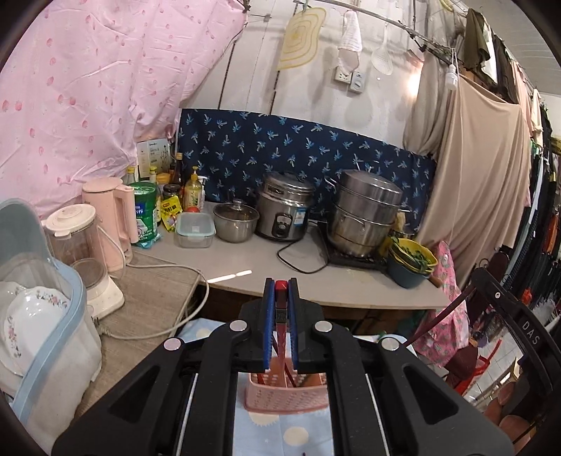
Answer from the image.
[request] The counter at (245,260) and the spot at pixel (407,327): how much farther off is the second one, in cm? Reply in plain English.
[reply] The depth of the spot at pixel (407,327) exceeds that of the counter at (245,260) by 16.4 centimeters.
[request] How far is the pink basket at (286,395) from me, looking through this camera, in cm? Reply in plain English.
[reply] The pink basket at (286,395) is at a depth of 27.7 centimeters.
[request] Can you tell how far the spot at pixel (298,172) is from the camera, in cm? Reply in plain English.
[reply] Relative to the camera, the spot at pixel (298,172) sits at a depth of 107.0 centimeters.
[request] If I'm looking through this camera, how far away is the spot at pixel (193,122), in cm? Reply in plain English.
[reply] The spot at pixel (193,122) appears at a camera distance of 95.6 centimeters.
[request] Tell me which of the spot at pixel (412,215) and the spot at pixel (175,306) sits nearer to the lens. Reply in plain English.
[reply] In the depth comparison of the spot at pixel (412,215) and the spot at pixel (175,306), the closer one is the spot at pixel (175,306).
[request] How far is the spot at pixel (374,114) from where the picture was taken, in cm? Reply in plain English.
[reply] Looking through the camera, the spot at pixel (374,114) is about 103.5 centimeters away.
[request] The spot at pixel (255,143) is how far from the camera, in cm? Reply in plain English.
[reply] In camera coordinates, the spot at pixel (255,143) has a depth of 100.9 centimeters.
